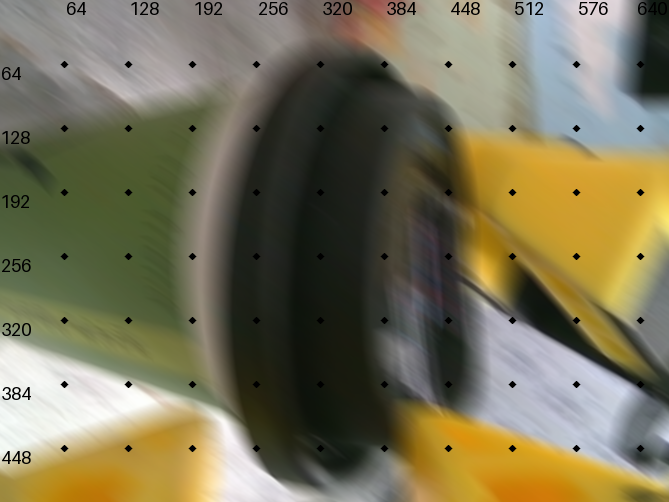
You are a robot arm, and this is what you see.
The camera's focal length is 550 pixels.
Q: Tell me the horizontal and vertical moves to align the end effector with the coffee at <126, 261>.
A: Left: 0.035 m, then up: 0.021 m
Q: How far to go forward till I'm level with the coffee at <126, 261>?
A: 0.024 m
